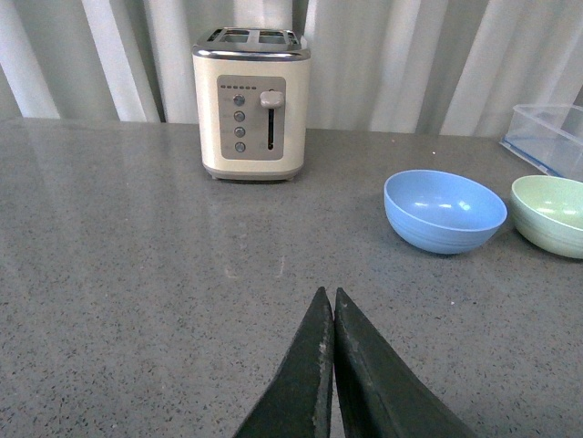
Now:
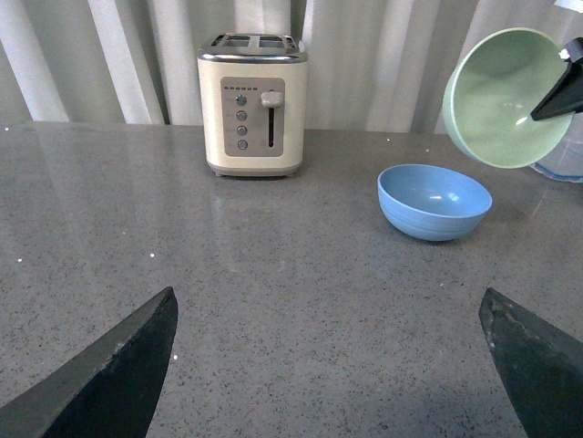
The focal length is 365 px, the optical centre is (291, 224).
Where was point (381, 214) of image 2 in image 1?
[386, 223]
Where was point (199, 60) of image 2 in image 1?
[195, 57]
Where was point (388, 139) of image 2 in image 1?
[393, 140]
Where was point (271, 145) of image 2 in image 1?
[270, 147]
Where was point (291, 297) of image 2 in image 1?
[291, 316]
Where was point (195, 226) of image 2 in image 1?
[188, 235]
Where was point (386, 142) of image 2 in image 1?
[391, 144]
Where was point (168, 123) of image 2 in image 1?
[163, 121]
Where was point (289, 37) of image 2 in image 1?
[290, 32]
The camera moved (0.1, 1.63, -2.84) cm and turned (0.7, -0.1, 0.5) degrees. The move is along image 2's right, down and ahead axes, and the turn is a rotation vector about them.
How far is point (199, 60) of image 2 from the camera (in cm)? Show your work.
Match in image 1: (195, 57)
Lens distortion: small
Without the rotation = (195, 57) rotated by (-0.7, 0.1, -0.5) degrees = (195, 63)
Parallax in x = 195 - 199 = -4 px, too small to triangulate
Depth: about 47.7 cm
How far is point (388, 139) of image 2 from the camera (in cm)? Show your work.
Match in image 1: (393, 140)
Lens distortion: small
Without the rotation = (393, 140) rotated by (-0.7, 0.1, -0.5) degrees = (393, 144)
Parallax in x = 393 - 388 = 5 px, too small to triangulate
Depth: about 75.8 cm
